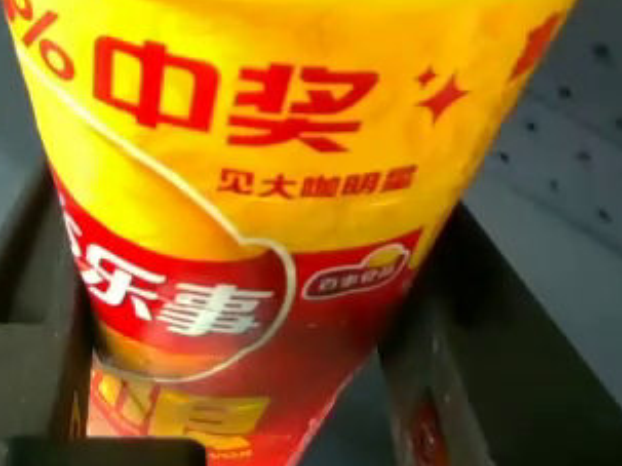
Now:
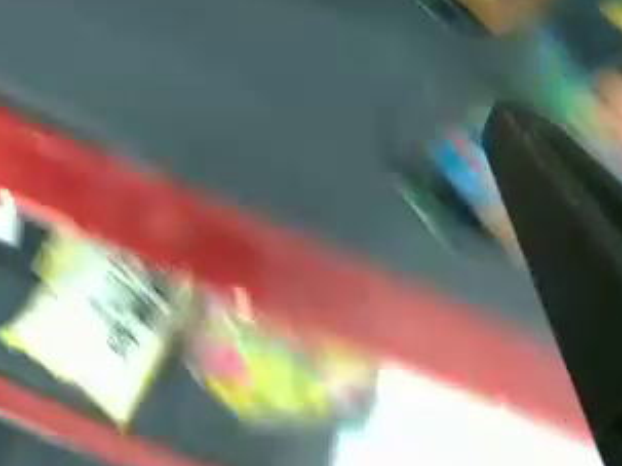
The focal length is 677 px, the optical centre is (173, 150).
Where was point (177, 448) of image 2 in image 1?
out of view
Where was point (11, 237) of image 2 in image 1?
out of view
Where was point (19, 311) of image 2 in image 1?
out of view
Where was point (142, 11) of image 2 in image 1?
out of view
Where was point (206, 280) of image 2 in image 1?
out of view
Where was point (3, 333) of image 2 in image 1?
out of view
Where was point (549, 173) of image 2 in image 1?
on the gripper
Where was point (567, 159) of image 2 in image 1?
on the gripper
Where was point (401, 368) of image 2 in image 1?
out of view
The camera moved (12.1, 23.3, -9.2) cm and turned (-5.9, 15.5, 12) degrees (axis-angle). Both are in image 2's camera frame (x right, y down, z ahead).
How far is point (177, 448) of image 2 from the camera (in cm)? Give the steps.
Match in image 1: out of view, so can't triangulate
Depth ≈ 62.2 cm
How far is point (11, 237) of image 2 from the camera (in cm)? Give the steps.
Match in image 1: out of view, so can't triangulate
Depth ≈ 67.6 cm
